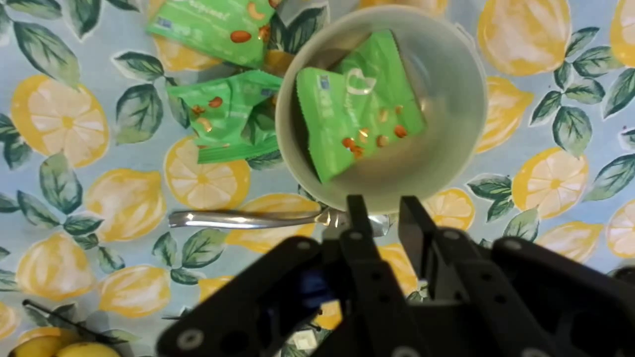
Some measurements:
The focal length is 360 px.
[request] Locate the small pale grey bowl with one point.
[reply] <459, 124>
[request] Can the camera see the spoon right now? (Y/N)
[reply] Y.
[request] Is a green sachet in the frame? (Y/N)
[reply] Y.
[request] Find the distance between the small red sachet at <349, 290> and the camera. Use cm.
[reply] I can't find the small red sachet in this picture.
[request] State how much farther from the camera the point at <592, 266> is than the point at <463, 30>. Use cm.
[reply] Approximately 11.8 centimetres.
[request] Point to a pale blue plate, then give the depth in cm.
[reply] I can't tell, because I don't see any pale blue plate.
